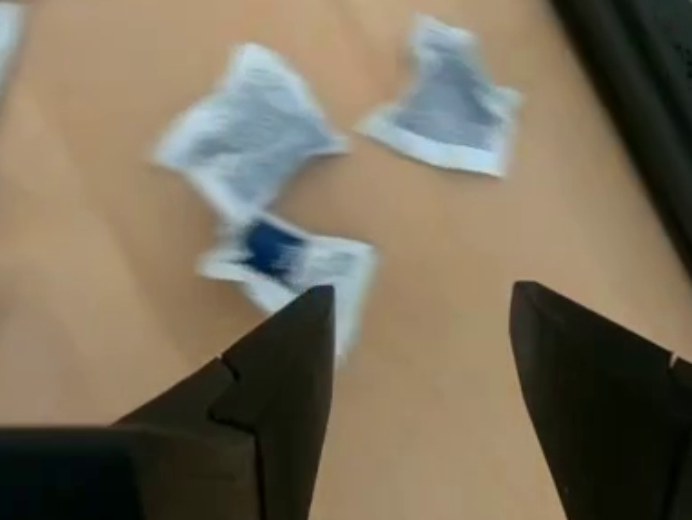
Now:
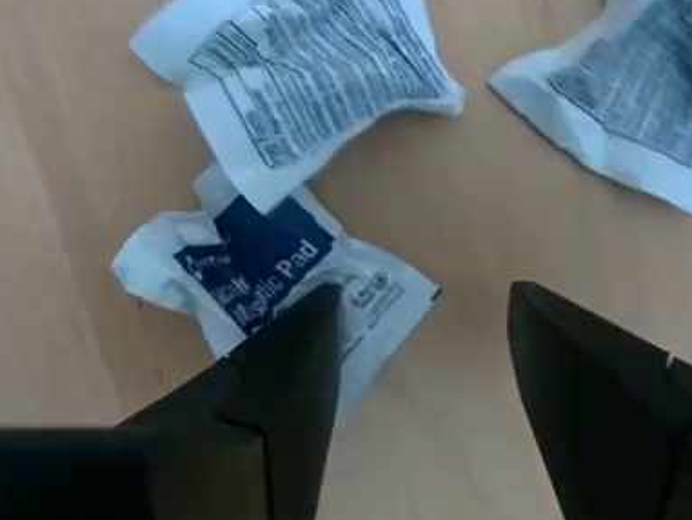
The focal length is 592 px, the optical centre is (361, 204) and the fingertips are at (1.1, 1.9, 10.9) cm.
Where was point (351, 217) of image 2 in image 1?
[309, 221]
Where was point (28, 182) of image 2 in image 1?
[111, 256]
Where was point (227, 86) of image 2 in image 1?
[212, 166]
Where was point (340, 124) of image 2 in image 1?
[279, 171]
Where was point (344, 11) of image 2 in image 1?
[266, 111]
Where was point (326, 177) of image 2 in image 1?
[280, 203]
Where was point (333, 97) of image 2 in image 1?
[272, 157]
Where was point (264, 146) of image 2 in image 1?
[242, 193]
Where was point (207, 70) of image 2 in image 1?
[198, 160]
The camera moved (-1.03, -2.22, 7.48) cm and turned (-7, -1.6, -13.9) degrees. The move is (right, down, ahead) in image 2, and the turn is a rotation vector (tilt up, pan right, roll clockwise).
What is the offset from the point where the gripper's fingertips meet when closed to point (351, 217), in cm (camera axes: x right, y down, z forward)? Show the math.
Match in image 1: (309, 221)
Lens distortion: small
Corrected for the turn = (309, 221) rotated by (7, 1.6, 13.9) degrees = (331, 138)
Parallax in y = 138 - 217 = -79 px
Pixels from centre = 138 - 204 = -66 px
Depth = (focal length × move down - pixels from centre × move ahead) / parallax = (592 × (-2.22) - (-66) × 7.48) / (-79) = (-1314.24 - (-493.68)) / (-79) = -820.56 / (-79) = 10.4 cm
Right of the camera = (x - centre x) × depth / focal length = (351 - 361) × 10.4 / 592 = -0.2 cm
Down from the camera = (y - centre y) × depth / focal length = (217 - 204) × 10.4 / 592 = 0.2 cm
Offset = (right, down, depth) - fingertips = (-0.2, 0.2, 10.4) - (1.1, 1.9, 10.9) = (-1.3, -1.7, -0.5) cm
Between the fingers? maybe
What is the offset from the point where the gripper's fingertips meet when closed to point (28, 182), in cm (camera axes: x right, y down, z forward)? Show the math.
Match in image 1: (111, 256)
Lens distortion: small
Corrected for the turn = (111, 256) rotated by (7, 1.6, 13.9) degrees = (133, 125)
Parallax in x = 133 - 28 = 105 px
Pixels from centre = 133 - 361 = -228 px
Depth = (focal length × move right - pixels from centre × move ahead) / parallax = (592 × (-1.03) - (-228) × 7.48) / 105 = (-609.76 - (-1705.44)) / 105 = 1095.68 / 105 = 10.4 cm
Right of the camera = (x - centre x) × depth / focal length = (28 - 361) × 10.4 / 592 = -5.9 cm
Down from the camera = (y - centre y) × depth / focal length = (182 - 204) × 10.4 / 592 = -0.4 cm
Offset = (right, down, depth) - fingertips = (-5.9, -0.4, 10.4) - (1.1, 1.9, 10.9) = (-7.0, -2.3, -0.5) cm
Between the fingers? no
